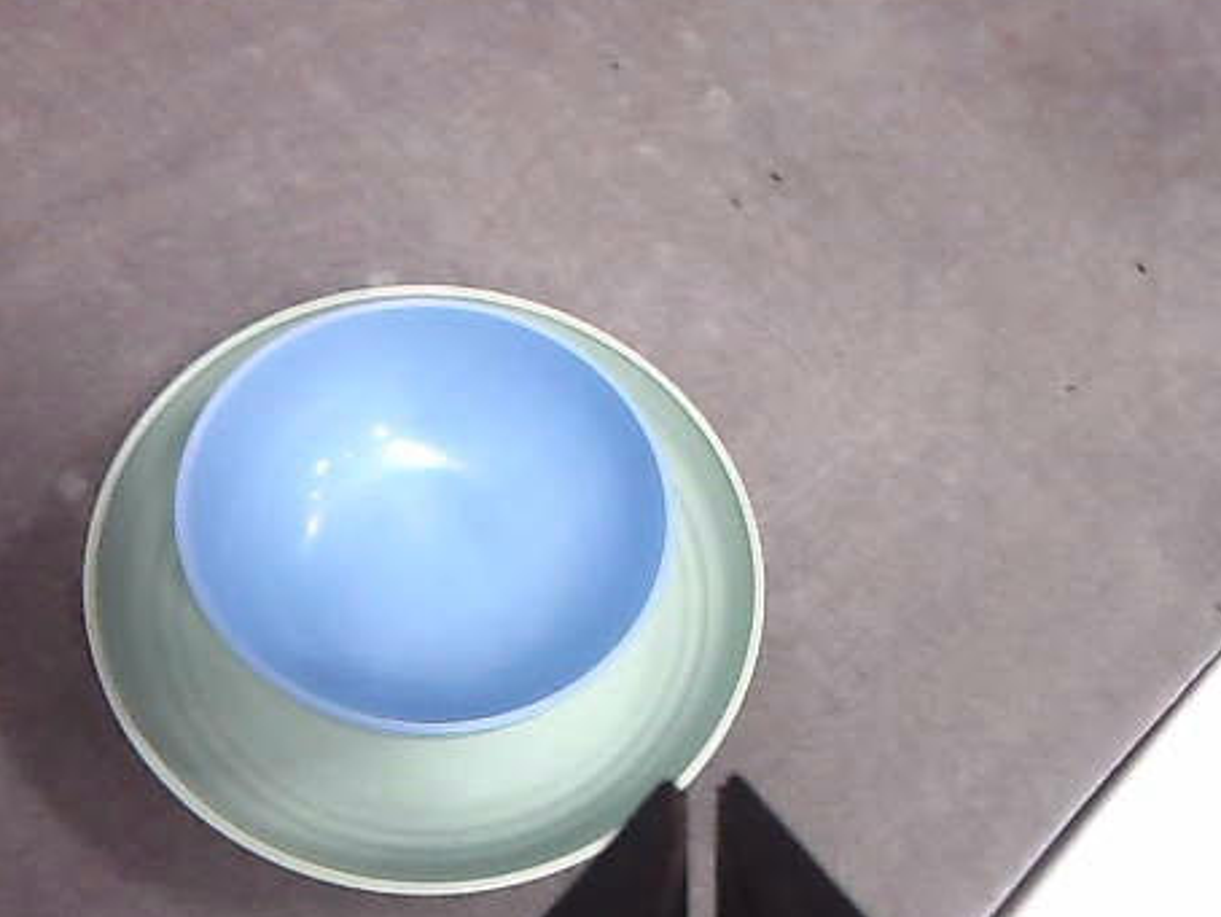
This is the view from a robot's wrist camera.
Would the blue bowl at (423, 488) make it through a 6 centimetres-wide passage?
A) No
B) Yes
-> A) No
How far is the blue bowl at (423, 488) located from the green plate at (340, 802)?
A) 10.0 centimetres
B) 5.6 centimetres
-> A) 10.0 centimetres
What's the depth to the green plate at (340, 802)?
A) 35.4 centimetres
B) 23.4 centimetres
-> A) 35.4 centimetres
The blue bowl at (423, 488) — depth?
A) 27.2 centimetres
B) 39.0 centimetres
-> B) 39.0 centimetres
